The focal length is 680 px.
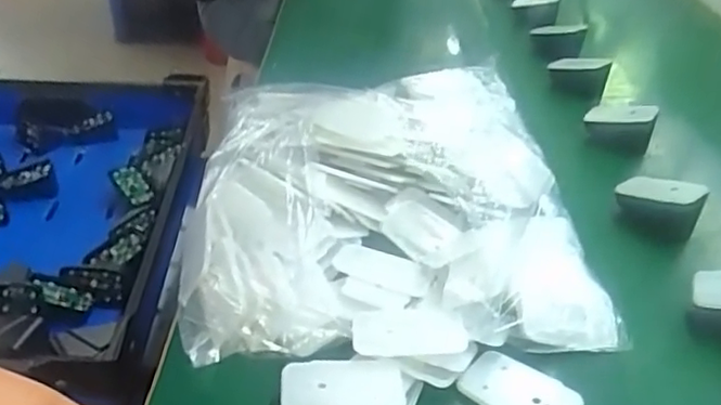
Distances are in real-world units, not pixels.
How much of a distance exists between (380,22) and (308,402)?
985 mm

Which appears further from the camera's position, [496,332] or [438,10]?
[438,10]

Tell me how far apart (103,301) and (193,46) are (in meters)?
1.603

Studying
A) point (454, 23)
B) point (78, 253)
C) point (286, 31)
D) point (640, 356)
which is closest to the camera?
point (640, 356)

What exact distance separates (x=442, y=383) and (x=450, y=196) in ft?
0.567

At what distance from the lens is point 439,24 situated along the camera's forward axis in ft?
3.870

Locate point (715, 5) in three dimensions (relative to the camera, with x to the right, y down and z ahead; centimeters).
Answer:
(52.9, -29.2, 101.1)

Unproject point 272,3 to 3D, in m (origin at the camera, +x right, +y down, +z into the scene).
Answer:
(-0.165, -0.374, 1.325)

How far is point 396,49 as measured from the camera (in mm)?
1264

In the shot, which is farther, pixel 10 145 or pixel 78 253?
pixel 10 145

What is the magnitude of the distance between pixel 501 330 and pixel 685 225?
0.222 meters

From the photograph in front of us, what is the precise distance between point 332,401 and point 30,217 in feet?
2.014

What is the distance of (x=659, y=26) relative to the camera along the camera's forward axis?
1100 millimetres

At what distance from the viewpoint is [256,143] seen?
55.8cm

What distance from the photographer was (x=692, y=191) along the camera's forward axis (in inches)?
21.12

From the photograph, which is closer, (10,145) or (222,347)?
(222,347)

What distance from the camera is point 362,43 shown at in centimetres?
129.5

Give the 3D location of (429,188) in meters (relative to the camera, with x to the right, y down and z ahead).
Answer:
(0.055, -0.010, 0.539)

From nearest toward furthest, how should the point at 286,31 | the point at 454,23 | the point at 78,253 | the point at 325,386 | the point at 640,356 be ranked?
1. the point at 325,386
2. the point at 640,356
3. the point at 78,253
4. the point at 454,23
5. the point at 286,31

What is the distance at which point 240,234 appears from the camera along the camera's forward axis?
0.466 metres

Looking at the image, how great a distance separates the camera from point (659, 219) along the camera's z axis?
0.555m

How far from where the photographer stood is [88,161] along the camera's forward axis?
0.962m

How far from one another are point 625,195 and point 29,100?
80.8cm
